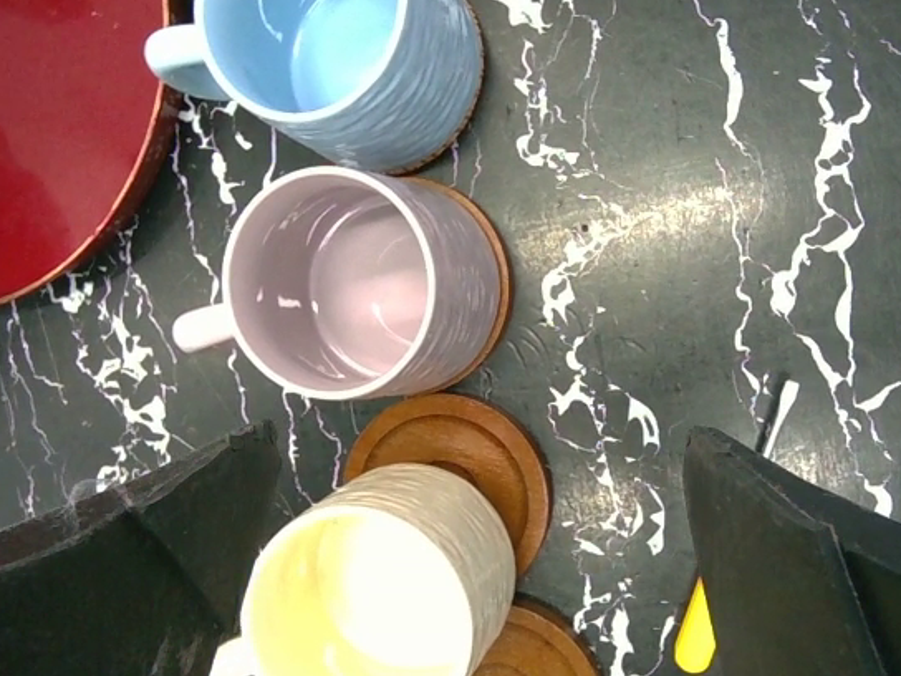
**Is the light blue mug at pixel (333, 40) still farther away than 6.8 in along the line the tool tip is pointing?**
yes

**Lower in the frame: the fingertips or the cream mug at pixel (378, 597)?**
the cream mug at pixel (378, 597)

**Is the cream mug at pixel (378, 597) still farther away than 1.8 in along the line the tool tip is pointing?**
no

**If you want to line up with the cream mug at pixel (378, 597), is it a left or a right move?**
left

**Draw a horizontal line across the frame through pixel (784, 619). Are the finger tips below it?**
no

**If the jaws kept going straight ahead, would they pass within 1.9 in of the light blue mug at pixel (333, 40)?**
no

